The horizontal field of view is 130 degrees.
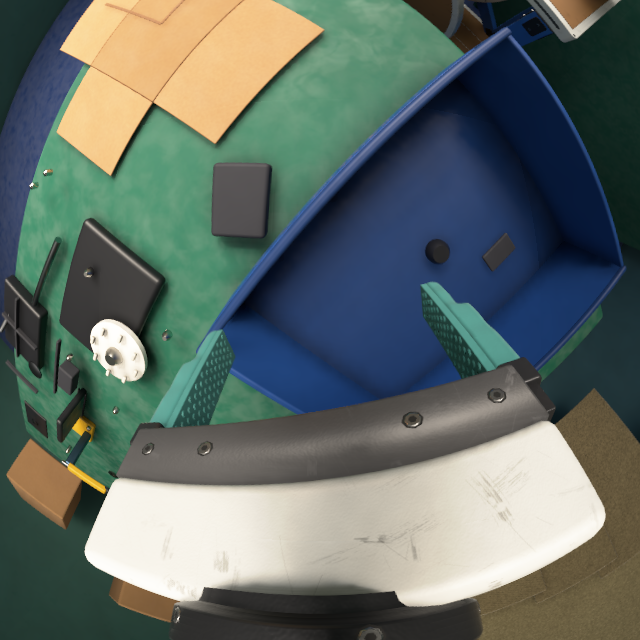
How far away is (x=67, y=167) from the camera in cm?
29.5

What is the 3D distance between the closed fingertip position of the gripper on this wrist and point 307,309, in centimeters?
27.1

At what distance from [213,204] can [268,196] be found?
0.238ft

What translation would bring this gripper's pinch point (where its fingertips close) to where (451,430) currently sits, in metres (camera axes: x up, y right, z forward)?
(-0.021, 0.026, -0.102)

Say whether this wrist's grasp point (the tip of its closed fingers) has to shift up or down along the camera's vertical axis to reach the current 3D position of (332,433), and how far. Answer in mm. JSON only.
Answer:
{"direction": "down", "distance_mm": 23}

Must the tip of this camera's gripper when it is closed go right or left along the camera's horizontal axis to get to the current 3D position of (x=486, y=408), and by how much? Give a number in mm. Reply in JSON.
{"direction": "right", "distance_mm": 35}

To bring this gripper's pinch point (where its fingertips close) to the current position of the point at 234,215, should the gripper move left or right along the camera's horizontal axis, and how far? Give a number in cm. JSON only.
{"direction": "left", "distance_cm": 11.1}

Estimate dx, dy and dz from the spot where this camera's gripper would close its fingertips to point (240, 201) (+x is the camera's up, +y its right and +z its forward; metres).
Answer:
(0.151, -0.102, 0.173)

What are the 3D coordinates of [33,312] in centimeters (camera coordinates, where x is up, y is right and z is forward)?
(1.6, -62.7, 38.8)

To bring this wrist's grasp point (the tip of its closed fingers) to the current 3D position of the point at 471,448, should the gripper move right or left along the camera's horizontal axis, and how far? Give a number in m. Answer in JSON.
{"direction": "right", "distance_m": 0.028}

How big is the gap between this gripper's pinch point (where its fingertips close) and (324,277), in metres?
0.25

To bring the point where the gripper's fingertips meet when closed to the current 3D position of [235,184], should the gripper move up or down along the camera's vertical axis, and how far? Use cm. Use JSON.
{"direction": "up", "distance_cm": 17.1}

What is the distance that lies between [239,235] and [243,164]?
93mm

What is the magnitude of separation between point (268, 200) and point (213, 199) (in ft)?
0.24

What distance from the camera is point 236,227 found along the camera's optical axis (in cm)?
34.1

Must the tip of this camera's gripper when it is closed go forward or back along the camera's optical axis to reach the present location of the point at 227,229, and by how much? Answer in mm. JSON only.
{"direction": "forward", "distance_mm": 190}

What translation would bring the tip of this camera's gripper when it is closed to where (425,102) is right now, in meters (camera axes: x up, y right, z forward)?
(0.179, 0.085, 0.018)

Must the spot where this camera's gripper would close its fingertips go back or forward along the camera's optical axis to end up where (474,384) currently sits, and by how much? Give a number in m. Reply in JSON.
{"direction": "back", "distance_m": 0.094}

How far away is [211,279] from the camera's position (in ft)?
1.33

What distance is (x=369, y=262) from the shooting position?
388mm
